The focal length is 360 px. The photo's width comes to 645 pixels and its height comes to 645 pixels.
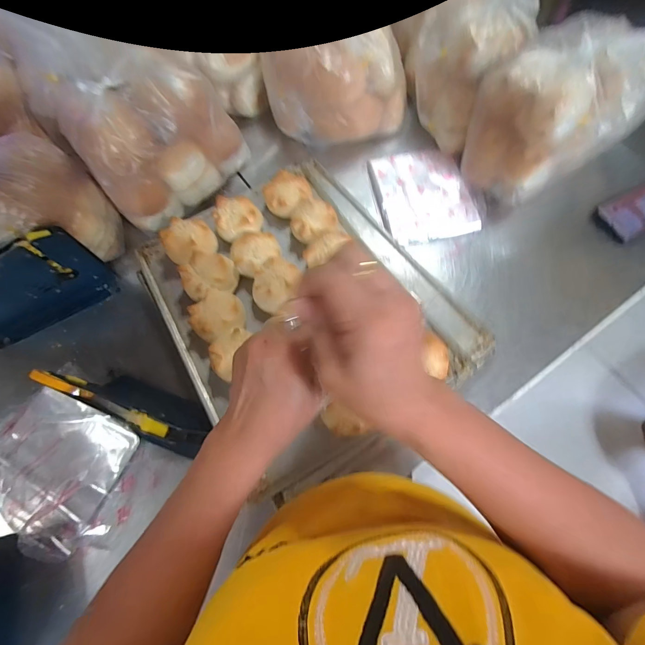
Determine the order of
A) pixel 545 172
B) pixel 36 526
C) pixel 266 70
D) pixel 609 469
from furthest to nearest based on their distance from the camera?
pixel 609 469 → pixel 266 70 → pixel 545 172 → pixel 36 526

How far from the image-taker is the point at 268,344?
25.3 cm

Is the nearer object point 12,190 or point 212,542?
point 212,542

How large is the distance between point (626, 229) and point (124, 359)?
848 millimetres

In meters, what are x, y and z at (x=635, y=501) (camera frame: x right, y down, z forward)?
(0.949, 0.542, 1.080)

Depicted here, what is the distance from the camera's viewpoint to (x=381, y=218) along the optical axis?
0.64 metres

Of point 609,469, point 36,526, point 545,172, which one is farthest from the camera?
point 609,469

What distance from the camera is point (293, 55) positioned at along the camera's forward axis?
58.9 cm

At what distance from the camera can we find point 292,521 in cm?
28.4

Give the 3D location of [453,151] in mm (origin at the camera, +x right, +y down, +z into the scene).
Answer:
(238, -311, 647)

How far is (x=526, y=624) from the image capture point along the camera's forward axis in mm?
170

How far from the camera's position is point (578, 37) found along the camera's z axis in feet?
1.61

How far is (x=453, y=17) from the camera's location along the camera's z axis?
0.56m

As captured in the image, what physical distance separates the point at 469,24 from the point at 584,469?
125.5 centimetres

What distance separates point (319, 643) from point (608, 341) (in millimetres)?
1404

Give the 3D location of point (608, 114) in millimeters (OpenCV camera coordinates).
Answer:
(385, -280, 480)

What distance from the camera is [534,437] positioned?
1205 millimetres

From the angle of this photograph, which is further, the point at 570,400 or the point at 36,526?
the point at 570,400

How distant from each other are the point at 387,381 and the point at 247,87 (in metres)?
0.71

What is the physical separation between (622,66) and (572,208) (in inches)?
8.23

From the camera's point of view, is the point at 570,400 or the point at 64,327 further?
the point at 570,400

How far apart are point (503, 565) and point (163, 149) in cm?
62.4

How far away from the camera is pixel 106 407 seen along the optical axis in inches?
15.89
